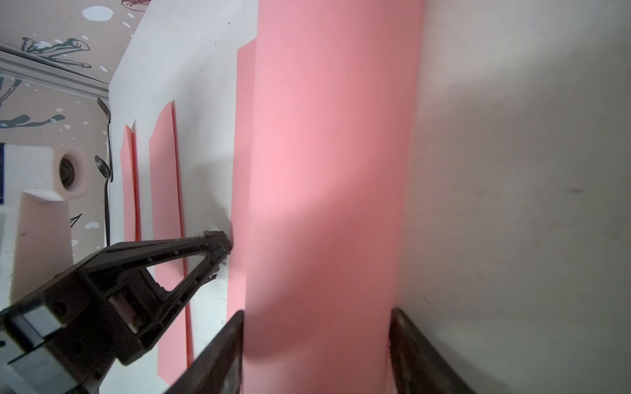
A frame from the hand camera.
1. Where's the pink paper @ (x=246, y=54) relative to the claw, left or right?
I'd say left.
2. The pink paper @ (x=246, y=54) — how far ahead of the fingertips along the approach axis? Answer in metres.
Roughly 0.134 m ahead of the tips.
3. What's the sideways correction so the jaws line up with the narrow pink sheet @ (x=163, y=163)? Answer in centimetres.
Roughly 20.0 cm left for the narrow pink sheet @ (x=163, y=163).
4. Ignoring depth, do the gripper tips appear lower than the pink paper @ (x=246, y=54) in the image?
Yes.
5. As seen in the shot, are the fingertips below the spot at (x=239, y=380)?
No.
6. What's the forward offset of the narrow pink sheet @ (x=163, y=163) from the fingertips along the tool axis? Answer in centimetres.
Roughly 20.7 cm ahead of the tips.
